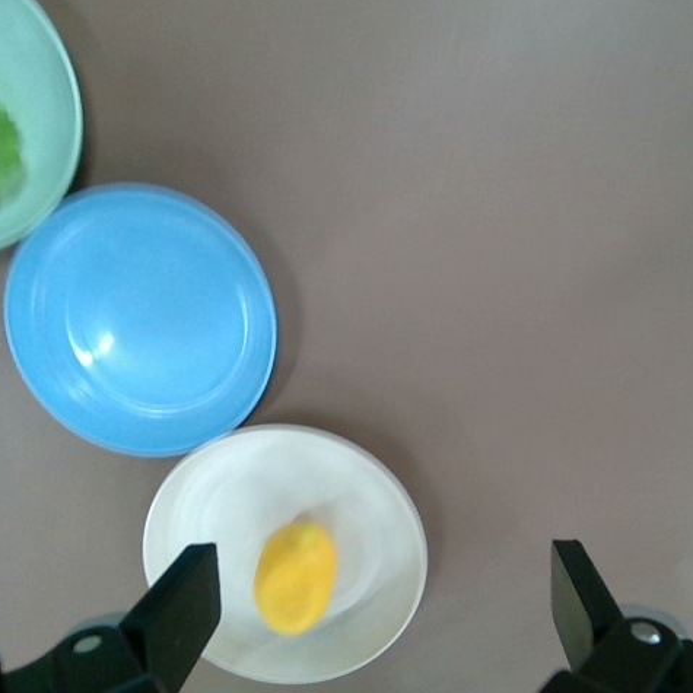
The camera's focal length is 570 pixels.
Q: Can I get the width of the lemon (inches)?
A: Roughly 2.4 in.
Q: How long is the lemon from one end to the other (inches)?
A: Roughly 3.4 in.
Q: Find the distance between the lemon and the camera. (Unit: inches)
A: Roughly 17.0 in.
